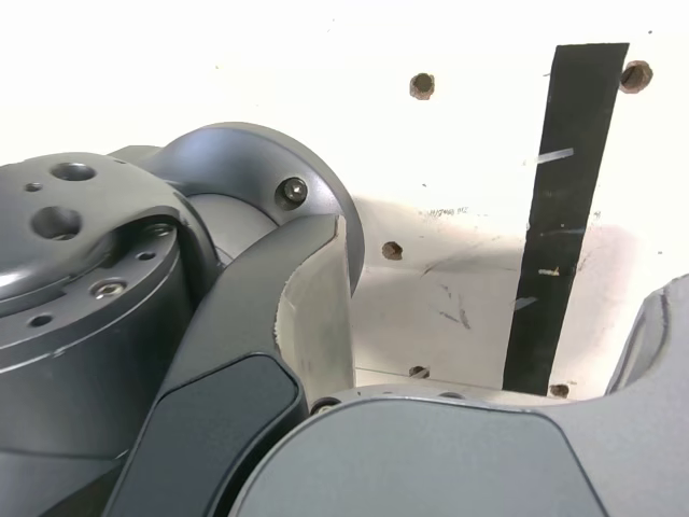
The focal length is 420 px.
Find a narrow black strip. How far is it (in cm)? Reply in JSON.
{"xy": [585, 72], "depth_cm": 13.1}
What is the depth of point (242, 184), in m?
0.162
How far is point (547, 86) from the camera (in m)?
0.136
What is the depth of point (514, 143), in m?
0.147
